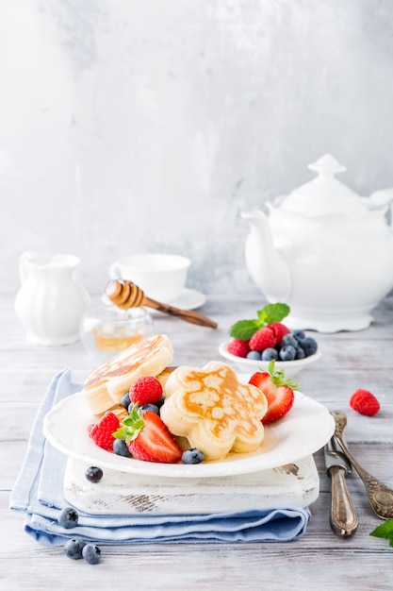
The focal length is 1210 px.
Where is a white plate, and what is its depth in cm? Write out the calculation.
Pixel: (270, 455)
Endpoints: (49, 441), (329, 438)
Apparent span = sqrt((329 - 49)^2 + (441 - 438)^2) = 280 px
Physical span ≈ 22.4 cm
Depth = focal length * physical span / apparent span = 1210 * 22.4 / 280 = 96.8 cm
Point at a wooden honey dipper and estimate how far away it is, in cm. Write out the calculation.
Pixel: (139, 299)
Endpoints: (106, 287), (216, 326)
Apparent span = sqrt((216 - 106)^2 + (326 - 287)^2) = 117 px
Physical span ≈ 12.9 cm
Depth = focal length * physical span / apparent span = 1210 * 12.9 / 117 = 133.4 cm
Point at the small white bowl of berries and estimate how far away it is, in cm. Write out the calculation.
Pixel: (270, 343)
Endpoints: (221, 343), (318, 346)
Apparent span = sqrt((318 - 221)^2 + (346 - 343)^2) = 97 px
Physical span ≈ 9.6 cm
Depth = focal length * physical span / apparent span = 1210 * 9.6 / 97 = 119.8 cm
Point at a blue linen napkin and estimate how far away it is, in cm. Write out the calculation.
Pixel: (139, 527)
Endpoints: (18, 476), (301, 535)
Apparent span = sqrt((301 - 18)^2 + (535 - 476)^2) = 289 px
Physical span ≈ 22.2 cm
Depth = focal length * physical span / apparent span = 1210 * 22.2 / 289 = 92.9 cm
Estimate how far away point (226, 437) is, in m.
0.943
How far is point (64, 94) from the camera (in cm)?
152.1
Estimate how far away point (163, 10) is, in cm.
149.3
